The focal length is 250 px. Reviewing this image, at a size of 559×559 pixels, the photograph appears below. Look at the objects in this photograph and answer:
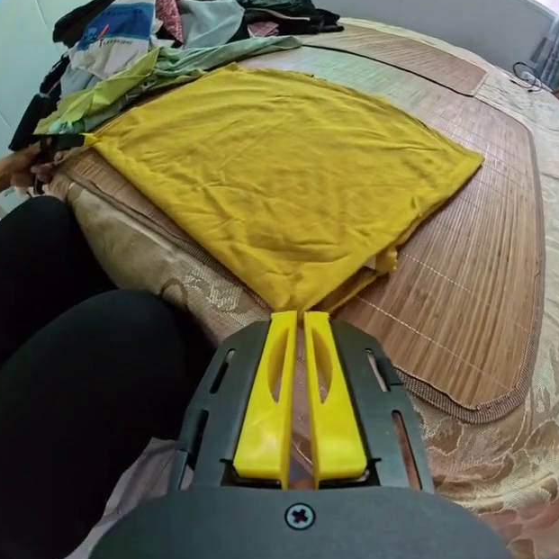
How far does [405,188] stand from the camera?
287 millimetres

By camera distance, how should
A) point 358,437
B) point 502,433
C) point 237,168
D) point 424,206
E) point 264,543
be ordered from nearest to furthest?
point 264,543, point 358,437, point 502,433, point 424,206, point 237,168

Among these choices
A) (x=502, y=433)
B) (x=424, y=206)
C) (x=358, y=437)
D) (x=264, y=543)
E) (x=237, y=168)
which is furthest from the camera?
(x=237, y=168)

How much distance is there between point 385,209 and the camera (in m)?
0.271

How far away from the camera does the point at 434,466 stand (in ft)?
0.528

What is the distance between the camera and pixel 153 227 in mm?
304

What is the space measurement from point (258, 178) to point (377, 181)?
149mm

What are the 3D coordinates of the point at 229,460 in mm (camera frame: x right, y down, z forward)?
(-15, 47, 55)

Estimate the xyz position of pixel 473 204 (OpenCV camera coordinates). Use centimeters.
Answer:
(26.8, -11.9, 28.8)

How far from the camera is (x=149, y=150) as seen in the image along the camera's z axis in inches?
15.17

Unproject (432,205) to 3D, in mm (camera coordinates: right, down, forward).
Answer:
(182, -97, 268)

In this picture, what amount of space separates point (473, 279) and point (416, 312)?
0.296 feet

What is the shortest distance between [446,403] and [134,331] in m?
0.297

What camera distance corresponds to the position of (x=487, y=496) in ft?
0.404

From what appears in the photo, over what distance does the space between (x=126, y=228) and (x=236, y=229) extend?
0.171m

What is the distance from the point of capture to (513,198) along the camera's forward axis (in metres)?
0.294

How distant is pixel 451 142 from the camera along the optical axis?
36.5 cm

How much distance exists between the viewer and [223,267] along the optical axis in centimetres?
26.3

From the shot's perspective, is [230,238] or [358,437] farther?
[230,238]

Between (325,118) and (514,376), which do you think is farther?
(325,118)

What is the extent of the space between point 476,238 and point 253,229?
27.3cm

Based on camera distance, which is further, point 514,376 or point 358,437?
point 514,376

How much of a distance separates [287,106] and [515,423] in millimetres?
568
